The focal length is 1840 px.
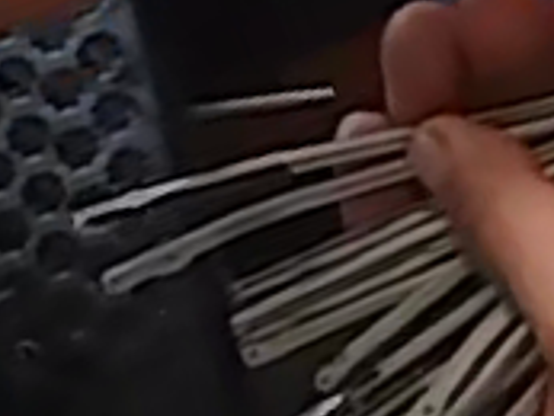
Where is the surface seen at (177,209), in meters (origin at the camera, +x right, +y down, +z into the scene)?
(-0.019, 0.000, 0.350)

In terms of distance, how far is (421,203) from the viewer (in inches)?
13.75

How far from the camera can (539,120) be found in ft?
1.140

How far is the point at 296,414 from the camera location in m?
0.353

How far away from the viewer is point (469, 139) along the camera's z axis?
1.081 ft

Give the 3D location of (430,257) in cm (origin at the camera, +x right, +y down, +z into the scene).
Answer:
(2.9, 0.9, 35.0)

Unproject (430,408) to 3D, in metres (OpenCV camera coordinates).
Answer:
(0.028, 0.037, 0.337)

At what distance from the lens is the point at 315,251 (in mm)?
352

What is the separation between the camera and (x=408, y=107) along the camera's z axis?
35.0cm

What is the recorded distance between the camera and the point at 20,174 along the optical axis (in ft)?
1.207

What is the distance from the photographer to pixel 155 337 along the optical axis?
1.184 feet

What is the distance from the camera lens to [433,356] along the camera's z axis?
340 millimetres
